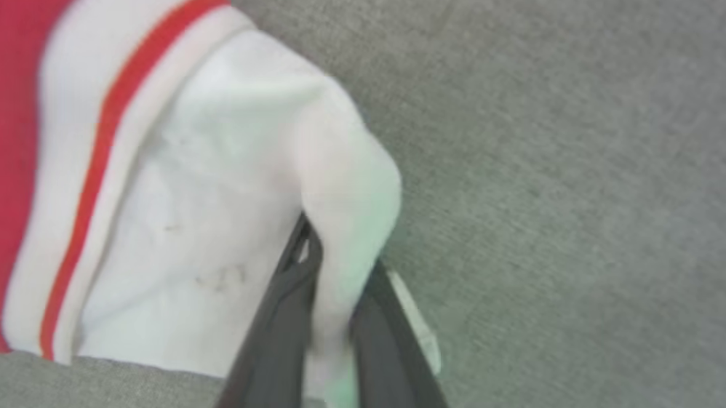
The camera is separated from point (x=70, y=17) by 0.07 metres.
The camera is separated from point (x=445, y=368) by 0.11 metres.
The camera is separated from point (x=38, y=46) by 0.07 metres.
The camera is separated from point (x=473, y=374) by 0.11 metres.
